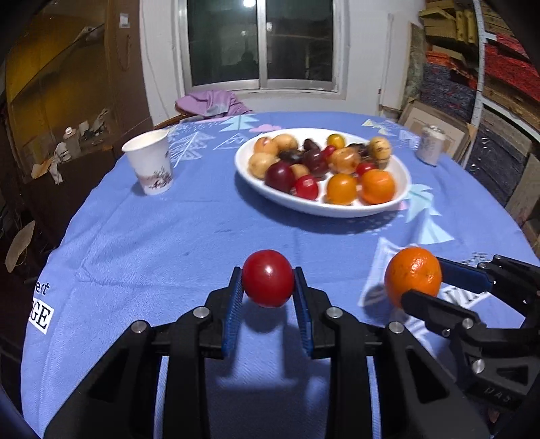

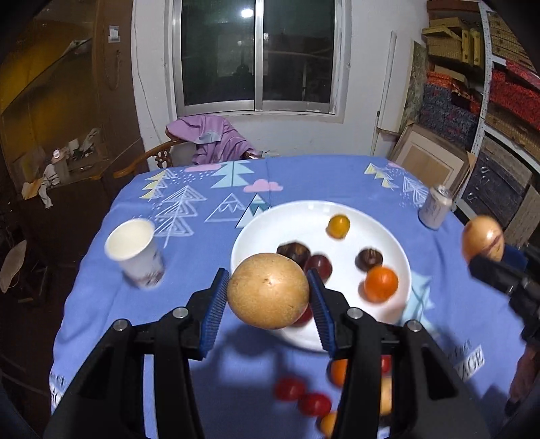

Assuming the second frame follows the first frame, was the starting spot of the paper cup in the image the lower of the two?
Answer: no
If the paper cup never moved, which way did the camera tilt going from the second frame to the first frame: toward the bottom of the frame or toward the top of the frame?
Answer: toward the bottom of the frame
